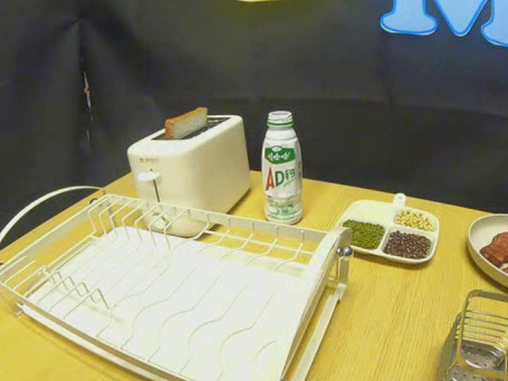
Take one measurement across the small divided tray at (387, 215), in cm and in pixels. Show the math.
Actual span ≈ 16.3 cm
Edges: (341, 214), (438, 236)
Span in the image = √((438 − 341)² + (236 − 214)²) = 99 px
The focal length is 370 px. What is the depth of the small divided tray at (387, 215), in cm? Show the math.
Distance from the camera = focal length × actual span ÷ span in the image = 370 × 16.3 ÷ 99 = 60.9 cm
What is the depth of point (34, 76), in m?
0.676
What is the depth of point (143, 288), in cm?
43.7
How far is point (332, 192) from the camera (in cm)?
70.6
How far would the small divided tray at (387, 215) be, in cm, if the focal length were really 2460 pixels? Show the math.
Distance from the camera = focal length × actual span ÷ span in the image = 2460 × 16.3 ÷ 99 = 405.0 cm
